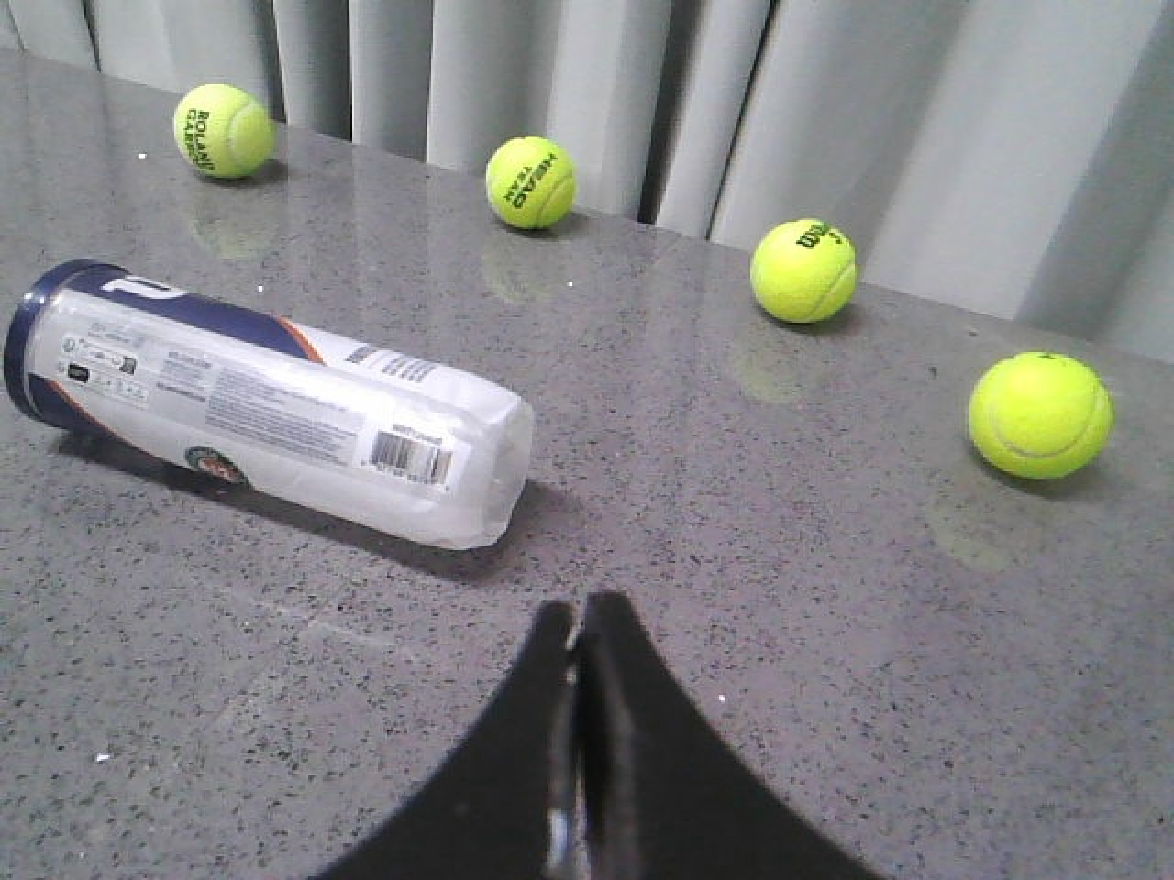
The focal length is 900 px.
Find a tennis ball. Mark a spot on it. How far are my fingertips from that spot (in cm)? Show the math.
Where the fingertips would meet: at (604, 666), depth ≈ 11.7 cm
Tennis ball: at (1041, 407), depth ≈ 44.6 cm
Ahead = object depth − fingertip depth = 44.6 − 11.7 = 32.9 cm
Right of the fingertips ≈ 22.2 cm
Down from the fingertips ≈ -3.7 cm
Straight-line distance = √(ahead² + right² + down²) = √(32.9² + 22.2² + (-3.7)²) = 39.9 cm
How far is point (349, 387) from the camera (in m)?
0.354
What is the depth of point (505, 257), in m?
0.634
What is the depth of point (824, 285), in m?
0.566
